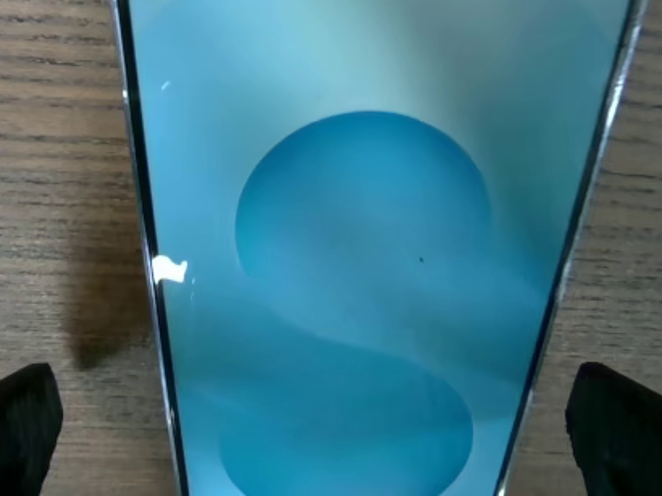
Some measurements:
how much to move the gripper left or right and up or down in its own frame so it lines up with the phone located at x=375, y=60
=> Right: 0.009 m, up: 0.058 m
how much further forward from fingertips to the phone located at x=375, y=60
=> About 0.006 m
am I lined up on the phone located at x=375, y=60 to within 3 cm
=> No
